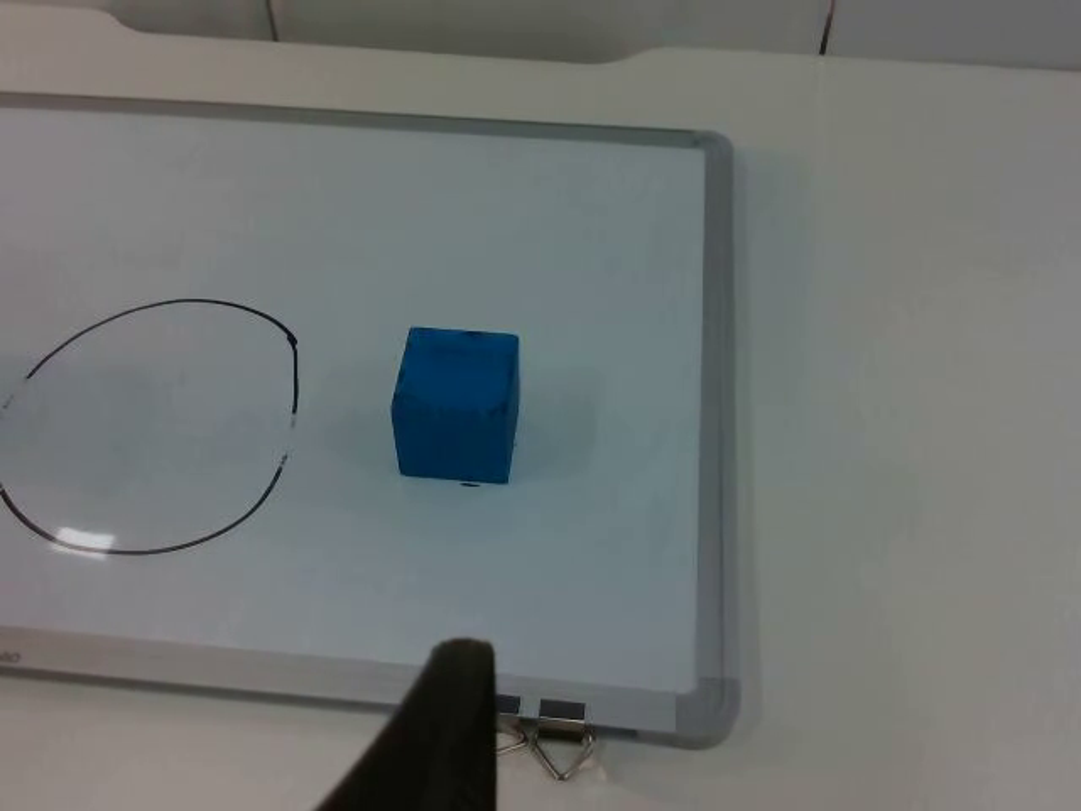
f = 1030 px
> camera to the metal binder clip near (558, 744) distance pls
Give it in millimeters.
394 mm
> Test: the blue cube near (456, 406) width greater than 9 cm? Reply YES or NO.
NO
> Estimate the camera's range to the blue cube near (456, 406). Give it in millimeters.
426 mm
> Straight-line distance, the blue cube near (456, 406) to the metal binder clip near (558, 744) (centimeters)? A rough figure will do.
14 cm
